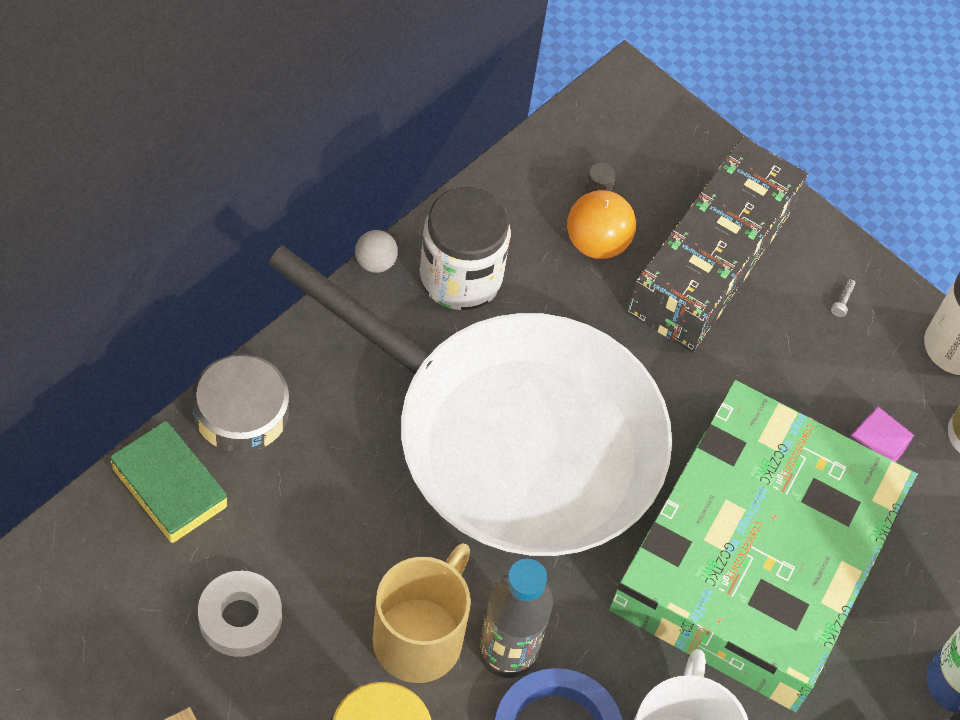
Question: So how far is the bottle at [516, 620] from point [226, 601] (metres)? Return JSON.
Answer: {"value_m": 0.27}

Question: Determine whether the bottle at [516, 620] is positioned at a distance of less than 0.7 m from the camera. Return JSON.
Answer: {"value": false}

Question: How far does the bolt at [842, 302] sit from point [635, 302] (metres)? Return JSON.
Answer: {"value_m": 0.20}

Question: please estimate depth for point [173, 692]
In metres, please. Return JSON.
Answer: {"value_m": 1.56}

Question: What depth would a depth sensor at the camera report for the ball at [376, 251] (metres)? Return JSON.
Answer: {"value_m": 1.75}

